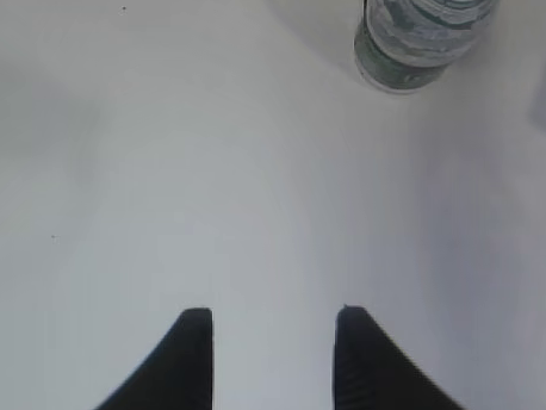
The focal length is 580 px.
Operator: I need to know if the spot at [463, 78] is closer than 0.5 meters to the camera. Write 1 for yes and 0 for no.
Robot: 1
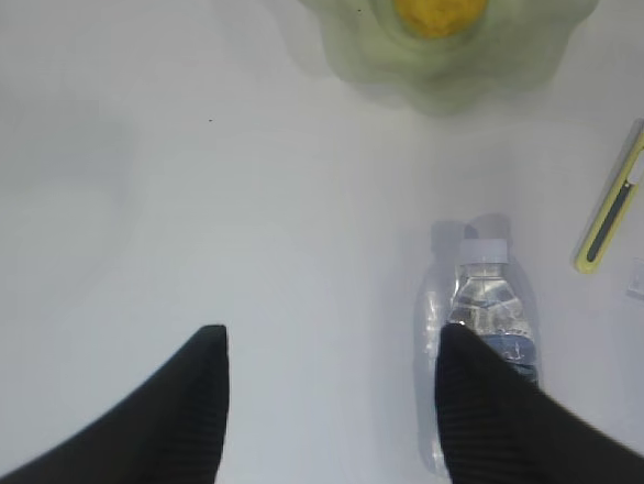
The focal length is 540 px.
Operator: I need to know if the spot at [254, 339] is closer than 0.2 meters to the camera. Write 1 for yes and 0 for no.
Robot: 0
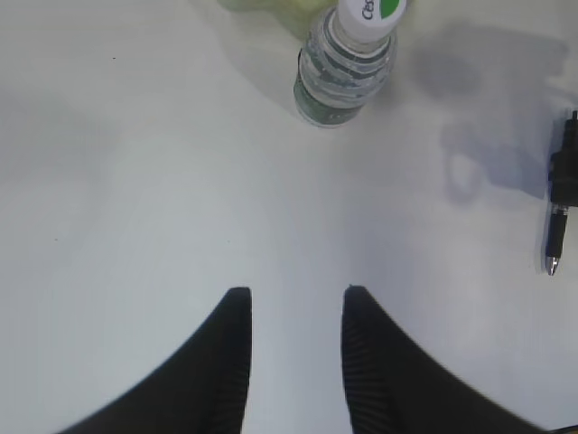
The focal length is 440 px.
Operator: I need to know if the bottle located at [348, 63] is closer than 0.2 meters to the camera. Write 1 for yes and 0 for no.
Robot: 0
